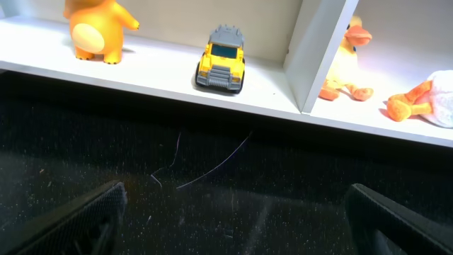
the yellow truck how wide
0.053 meters
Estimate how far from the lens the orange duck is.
0.298 meters
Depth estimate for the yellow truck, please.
0.285 meters
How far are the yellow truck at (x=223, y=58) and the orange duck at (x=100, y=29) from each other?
0.167 meters
